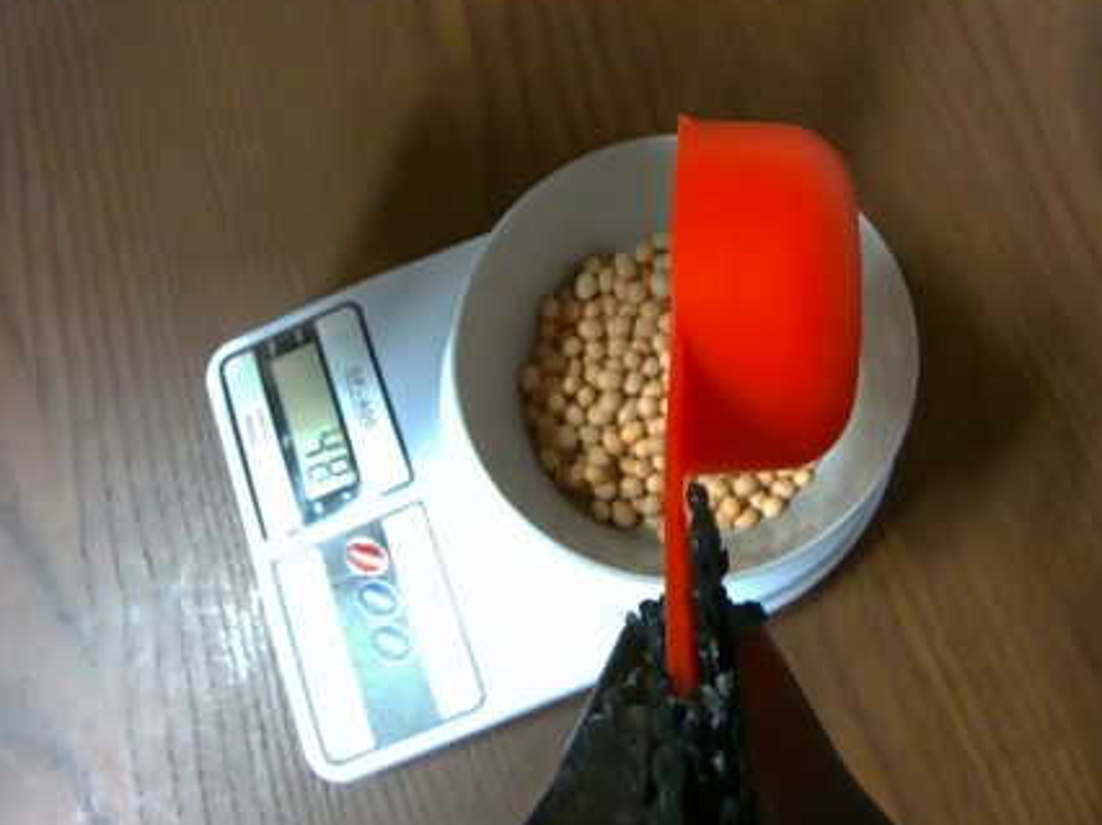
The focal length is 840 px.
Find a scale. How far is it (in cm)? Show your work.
Pixel: (446, 621)
Endpoints: (329, 296), (502, 719)
Size in the image = √((502 - 329)² + (719 - 296)²) = 457 px
True size ≈ 15.2 cm
Depth = focal length × true size / size in the image = 840 × 15.2 / 457 = 27.9 cm
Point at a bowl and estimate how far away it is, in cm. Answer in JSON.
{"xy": [601, 205], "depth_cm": 24.2}
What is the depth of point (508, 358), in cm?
24.3
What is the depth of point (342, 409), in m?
0.28
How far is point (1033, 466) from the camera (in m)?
0.29
